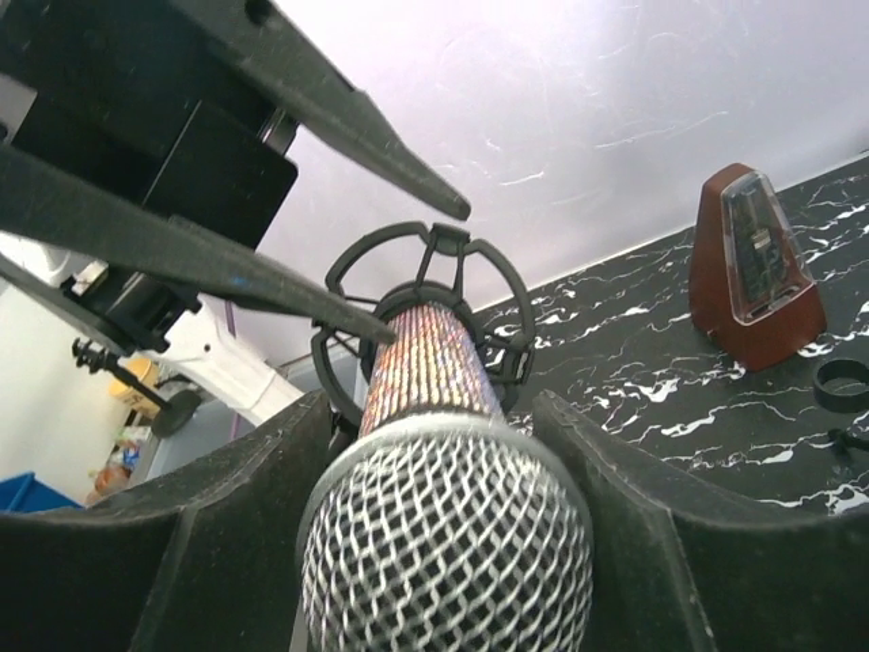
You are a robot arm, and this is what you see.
- Cropping away the half of the image without the metronome, which half would be kept, right or left?
1. right
2. left
- 1
- First claim: the microphone is not nearer the camera than the metronome. Second claim: the metronome is not nearer the camera than the microphone. Which is mistaken, the first claim or the second claim?
1. the second claim
2. the first claim
- 2
- Which word wrongly describes where the metronome is relative to the microphone, left or right?
1. left
2. right
- 1
- If a robot cleared objects in order of distance from the camera, farthest first, would the microphone be cleared before the metronome?
1. yes
2. no
- 2
